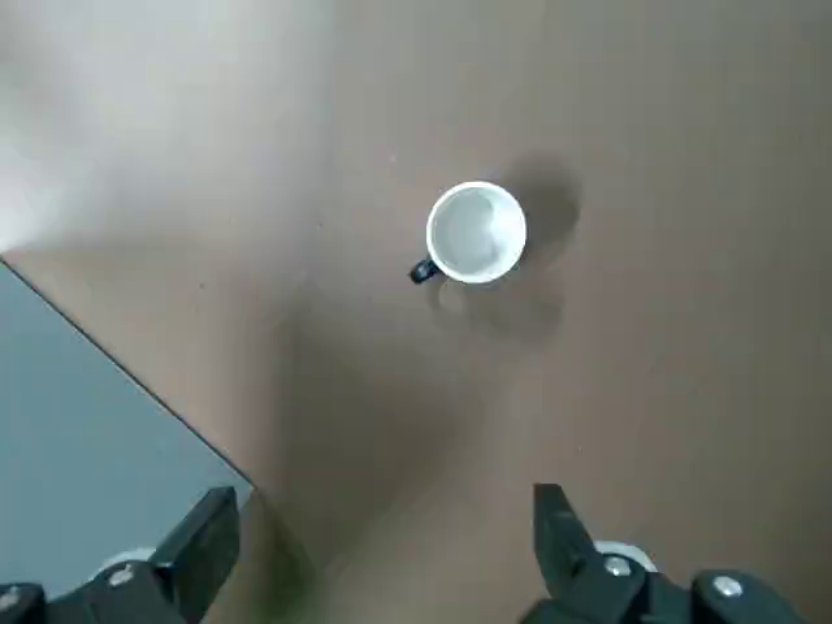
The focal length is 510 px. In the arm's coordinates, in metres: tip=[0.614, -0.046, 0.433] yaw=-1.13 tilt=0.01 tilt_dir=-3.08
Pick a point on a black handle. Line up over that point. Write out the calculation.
Black handle: at (425, 269)
Where the gripper would land: (412, 316)
Gap right in the picture ≈ 0.015 m
Gap up in the picture ≈ 0.055 m
Picture right, in the arm's axes = (cos(yaw), sin(yaw)) = (cos(-1.13), sin(-1.13)) = (0.427, -0.904)
Picture up, in the arm's axes = (-sin(yaw), cos(yaw)) = (0.904, 0.427)
Move = gap right · picture right + gap up · picture up = 0.015 · (0.427, -0.904) + 0.055 · (0.904, 0.427) = (0.056, 0.010) m
Target = tip + move = (0.614, -0.046) + (0.056, 0.010) = (0.670, -0.036) m
Length of the move = √(0.056² + 0.010²) = 0.057 m
Lined up before moving (within 0.02 m)? 0.057 ≥ 0.02, so no
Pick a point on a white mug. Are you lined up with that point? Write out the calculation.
White mug: at (475, 230)
Where the gripper would land: (412, 316)
Gap right in the picture ≈ 0.071 m
Gap up in the picture ≈ 0.096 m
Picture right, in the arm's axes = (cos(yaw), sin(yaw)) = (cos(-1.13), sin(-1.13)) = (0.427, -0.904)
Picture up, in the arm's axes = (-sin(yaw), cos(yaw)) = (0.904, 0.427)
Move = gap right · picture right + gap up · picture up = 0.071 · (0.427, -0.904) + 0.096 · (0.904, 0.427) = (0.117, -0.023) m
Target = tip + move = (0.614, -0.046) + (0.117, -0.023) = (0.731, -0.069) m
Length of the move = √(0.117² + (-0.023)²) = 0.119 m
Lined up (within 0.02 m)? 0.119 ≥ 0.02, so no
